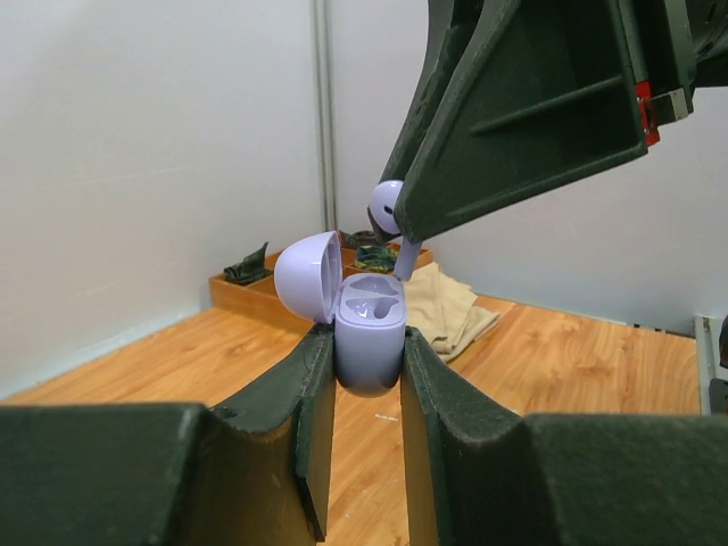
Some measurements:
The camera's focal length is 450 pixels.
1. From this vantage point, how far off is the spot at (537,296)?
84.1 centimetres
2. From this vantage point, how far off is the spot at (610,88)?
13.0 centimetres
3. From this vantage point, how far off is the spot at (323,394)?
10.3 centimetres
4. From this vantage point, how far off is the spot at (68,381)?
57.0 centimetres
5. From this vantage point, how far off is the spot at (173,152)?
69.7 centimetres
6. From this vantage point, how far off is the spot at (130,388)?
55.4 centimetres
